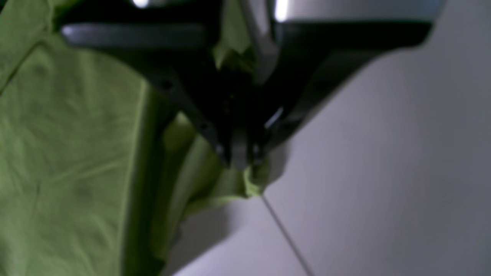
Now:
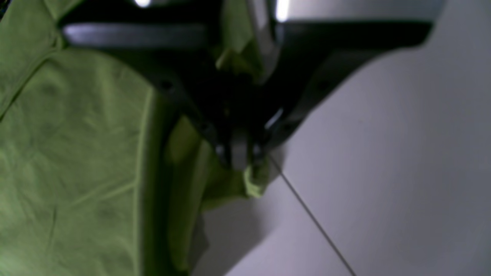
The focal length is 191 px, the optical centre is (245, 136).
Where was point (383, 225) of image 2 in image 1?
[341, 222]
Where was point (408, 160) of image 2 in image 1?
[370, 161]
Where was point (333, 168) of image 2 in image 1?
[298, 163]
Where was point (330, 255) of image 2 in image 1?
[288, 246]
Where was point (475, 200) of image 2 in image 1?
[442, 208]
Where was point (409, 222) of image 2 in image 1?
[367, 221]
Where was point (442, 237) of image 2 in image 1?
[402, 241]
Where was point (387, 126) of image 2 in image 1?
[352, 126]
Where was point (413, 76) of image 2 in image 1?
[383, 77]
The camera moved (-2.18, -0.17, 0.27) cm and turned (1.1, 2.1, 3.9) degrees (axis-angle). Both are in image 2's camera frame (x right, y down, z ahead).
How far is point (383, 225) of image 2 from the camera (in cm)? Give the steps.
Match in image 1: (341, 222)
Lens distortion: too large to triangulate
Estimated depth ≈ 10.9 cm
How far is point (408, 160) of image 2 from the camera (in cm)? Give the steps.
Match in image 1: (370, 161)
Lens distortion: too large to triangulate
Estimated depth ≈ 10.7 cm
